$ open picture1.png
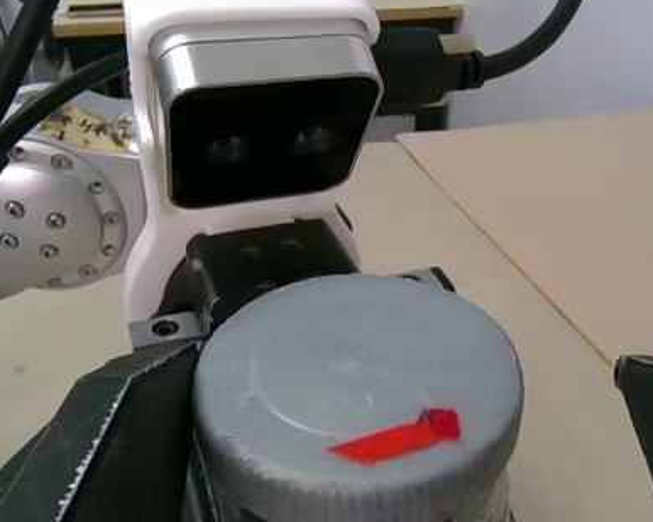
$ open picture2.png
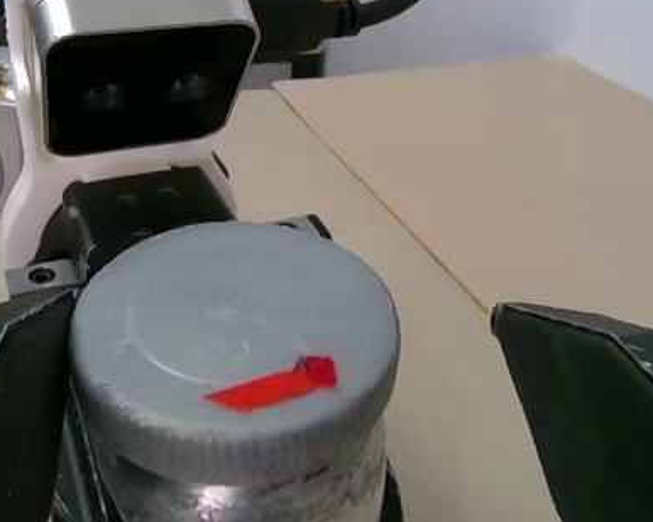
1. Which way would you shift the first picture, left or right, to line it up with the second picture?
left
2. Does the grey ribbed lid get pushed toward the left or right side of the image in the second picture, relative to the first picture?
left
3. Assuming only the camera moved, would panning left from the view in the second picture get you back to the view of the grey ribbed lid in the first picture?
yes
